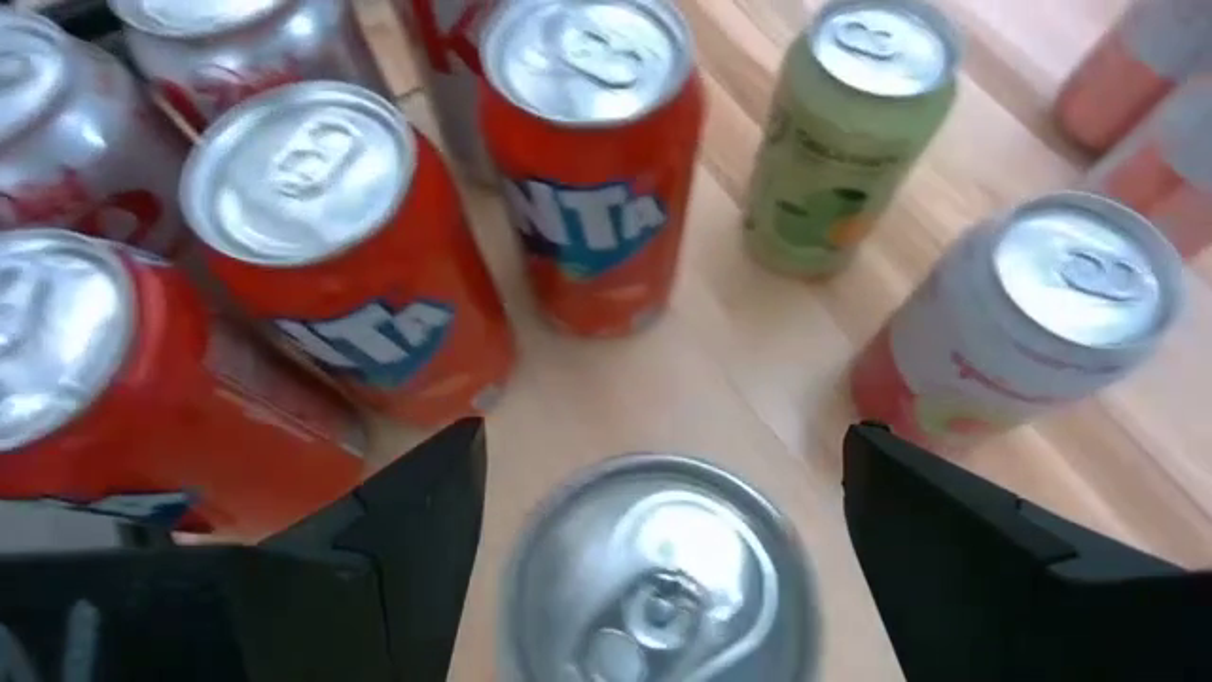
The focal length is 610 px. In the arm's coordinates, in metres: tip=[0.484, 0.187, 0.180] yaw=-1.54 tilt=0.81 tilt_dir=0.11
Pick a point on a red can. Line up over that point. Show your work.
Red can: at (317, 188)
Going straight down, the gripper lands at: (673, 559)
Error right in the image ≈ -0.085 m
Error up in the image ≈ 0.069 m
Image right, in the arm's axes = (cos(yaw), sin(yaw)) = (cos(-1.54), sin(-1.54)) = (0.031, -1.000)
Image up, in the arm's axes = (-sin(yaw), cos(yaw)) = (1.000, 0.031)
Move = error right × image right + error up × image up = -0.085 × (0.031, -1.000) + 0.069 × (1.000, 0.031) = (0.066, 0.087) m
Target = tip + move = (0.484, 0.187) + (0.066, 0.087) = (0.550, 0.274) m
Length of the move = √(0.066² + 0.087²) = 0.109 m
Lined up before the move (within 0.02 m)? 0.109 ≥ 0.02, so no
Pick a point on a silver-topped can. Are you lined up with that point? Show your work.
Silver-topped can: at (1042, 311)
Going straight down, the gripper lands at: (673, 559)
Error right in the image ≈ 0.112 m
Error up in the image ≈ 0.057 m
Image right, in the arm's axes = (cos(yaw), sin(yaw)) = (cos(-1.54), sin(-1.54)) = (0.031, -1.000)
Image up, in the arm's axes = (-sin(yaw), cos(yaw)) = (1.000, 0.031)
Move = error right × image right + error up × image up = 0.112 × (0.031, -1.000) + 0.057 × (1.000, 0.031) = (0.060, -0.110) m
Target = tip + move = (0.484, 0.187) + (0.060, -0.110) = (0.544, 0.077) m
Length of the move = √(0.060² + (-0.110)²) = 0.125 m
Lined up (within 0.02 m)? 0.125 ≥ 0.02, so no
